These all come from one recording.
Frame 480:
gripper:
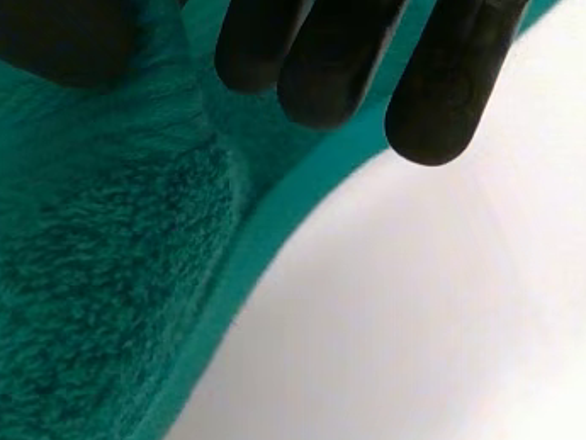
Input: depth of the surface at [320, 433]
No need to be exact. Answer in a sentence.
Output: That's 246 millimeters.
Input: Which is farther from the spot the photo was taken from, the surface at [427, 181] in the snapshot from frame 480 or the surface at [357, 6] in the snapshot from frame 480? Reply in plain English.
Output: The surface at [427, 181] in the snapshot from frame 480, I'd say.
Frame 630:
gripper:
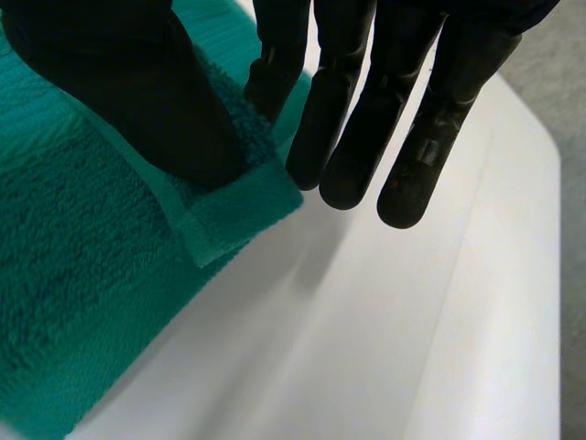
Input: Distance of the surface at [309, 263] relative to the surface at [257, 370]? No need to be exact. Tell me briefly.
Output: Roughly 59 millimeters.
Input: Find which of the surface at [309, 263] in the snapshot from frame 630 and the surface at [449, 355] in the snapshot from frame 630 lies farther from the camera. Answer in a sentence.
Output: The surface at [449, 355] in the snapshot from frame 630 is farther.
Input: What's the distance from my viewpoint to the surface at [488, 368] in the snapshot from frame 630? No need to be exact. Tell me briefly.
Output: Approximately 237 millimeters.
